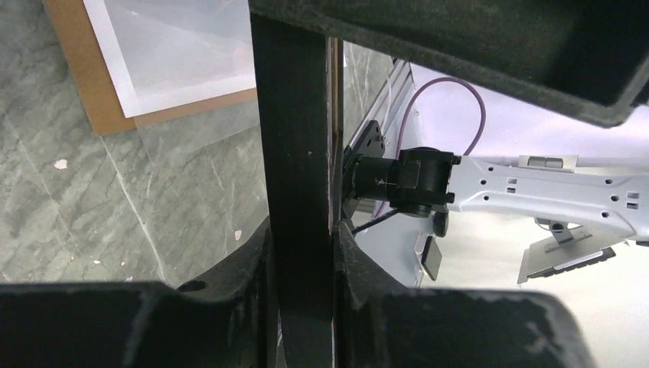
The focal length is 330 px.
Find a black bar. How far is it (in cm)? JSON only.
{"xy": [291, 50], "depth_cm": 8.0}
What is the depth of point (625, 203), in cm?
32.4
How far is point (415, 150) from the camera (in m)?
0.422
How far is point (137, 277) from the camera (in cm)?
24.7
